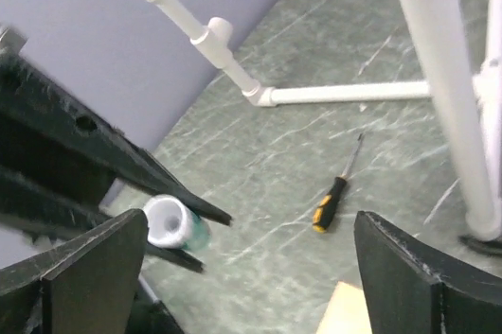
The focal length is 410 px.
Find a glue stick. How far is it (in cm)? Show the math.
Location: (178, 228)
Endpoints: (174, 246), (178, 199)
Apparent size = sqrt((178 - 174)**2 + (246 - 199)**2) = 47 px
Real size ~ 2.0 cm
Depth = focal length * real size / apparent size = 410 * 2.0 / 47 = 17.4 cm
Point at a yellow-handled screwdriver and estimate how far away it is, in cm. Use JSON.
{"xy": [329, 206], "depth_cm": 56.4}
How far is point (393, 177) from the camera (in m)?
0.562
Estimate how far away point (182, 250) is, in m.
0.190
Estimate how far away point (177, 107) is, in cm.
83.2
